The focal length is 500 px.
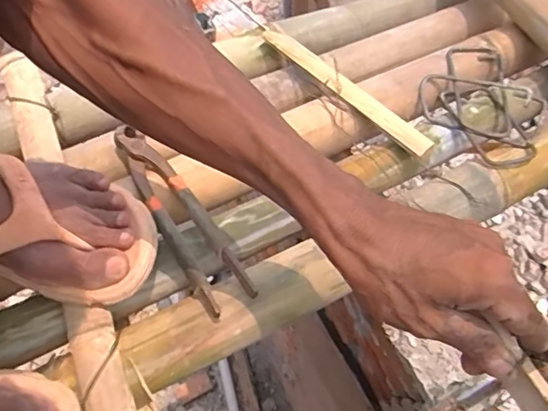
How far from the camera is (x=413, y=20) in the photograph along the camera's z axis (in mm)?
618

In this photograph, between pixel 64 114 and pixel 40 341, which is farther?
pixel 64 114

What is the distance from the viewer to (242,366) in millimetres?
2328

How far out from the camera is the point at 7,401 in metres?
0.386

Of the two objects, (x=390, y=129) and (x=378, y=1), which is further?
(x=378, y=1)

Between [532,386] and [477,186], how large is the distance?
24.2cm

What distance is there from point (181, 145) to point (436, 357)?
31.5 cm

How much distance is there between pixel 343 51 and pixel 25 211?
1.272ft

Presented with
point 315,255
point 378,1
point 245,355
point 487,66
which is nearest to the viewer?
point 315,255

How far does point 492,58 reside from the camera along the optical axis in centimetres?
55.4

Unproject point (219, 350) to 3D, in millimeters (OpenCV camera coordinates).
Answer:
(-47, 124, 443)

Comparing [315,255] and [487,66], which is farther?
[487,66]

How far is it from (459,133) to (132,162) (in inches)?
13.46

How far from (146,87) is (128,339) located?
239 mm

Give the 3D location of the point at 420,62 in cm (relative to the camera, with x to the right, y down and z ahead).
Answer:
(16.7, -16.3, 56.0)

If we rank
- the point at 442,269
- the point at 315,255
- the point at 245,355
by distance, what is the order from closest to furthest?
1. the point at 442,269
2. the point at 315,255
3. the point at 245,355

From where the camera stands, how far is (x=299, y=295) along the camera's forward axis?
1.476ft

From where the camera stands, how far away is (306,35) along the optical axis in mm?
612

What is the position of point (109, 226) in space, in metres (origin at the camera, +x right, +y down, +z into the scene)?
(-0.139, 0.018, 0.437)

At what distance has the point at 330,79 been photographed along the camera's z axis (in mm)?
536

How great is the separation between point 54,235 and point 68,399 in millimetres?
126

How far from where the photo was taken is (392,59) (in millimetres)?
593

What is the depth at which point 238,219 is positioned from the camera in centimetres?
49.3
